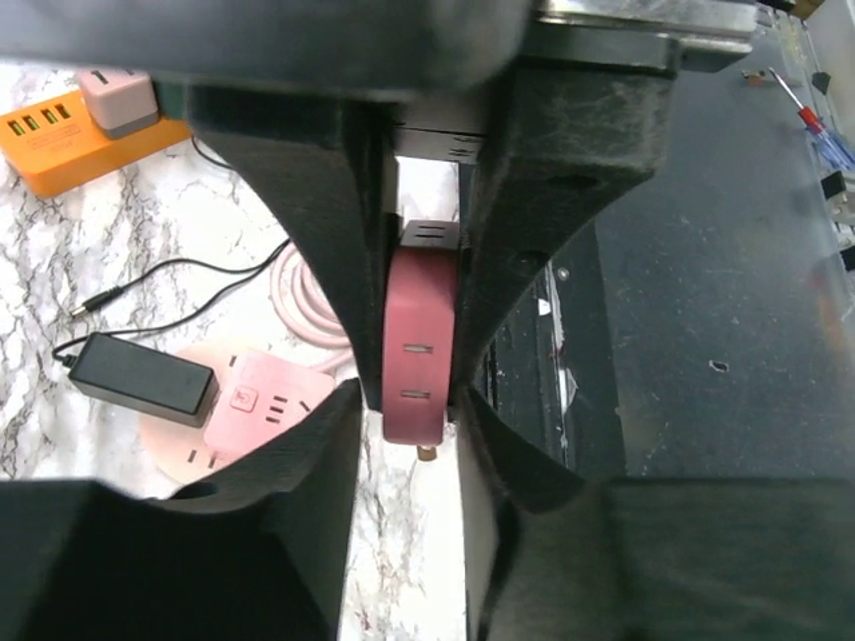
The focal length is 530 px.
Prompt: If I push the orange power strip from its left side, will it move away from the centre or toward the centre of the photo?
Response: Toward the centre.

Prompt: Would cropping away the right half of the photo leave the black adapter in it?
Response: Yes.

